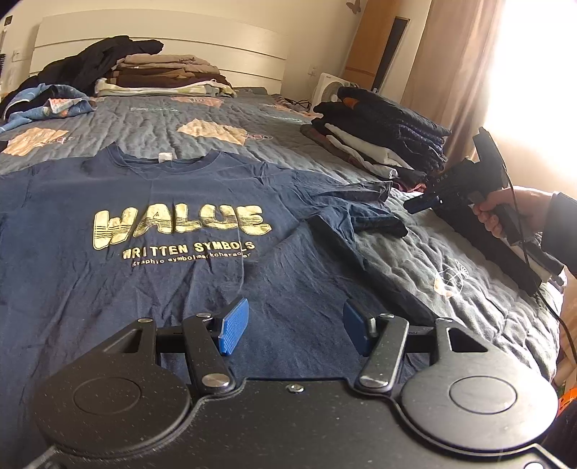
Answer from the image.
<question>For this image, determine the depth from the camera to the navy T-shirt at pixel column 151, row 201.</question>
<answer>Somewhere near 318 mm.</answer>
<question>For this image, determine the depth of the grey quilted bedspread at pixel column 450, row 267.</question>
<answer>Somewhere near 404 mm.</answer>
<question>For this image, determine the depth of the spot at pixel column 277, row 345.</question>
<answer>Somewhere near 204 mm.</answer>
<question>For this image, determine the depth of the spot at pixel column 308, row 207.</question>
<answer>Somewhere near 421 mm.</answer>
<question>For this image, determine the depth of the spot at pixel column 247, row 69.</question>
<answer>Somewhere near 1498 mm.</answer>
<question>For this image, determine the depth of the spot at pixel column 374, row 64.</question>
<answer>Somewhere near 1639 mm.</answer>
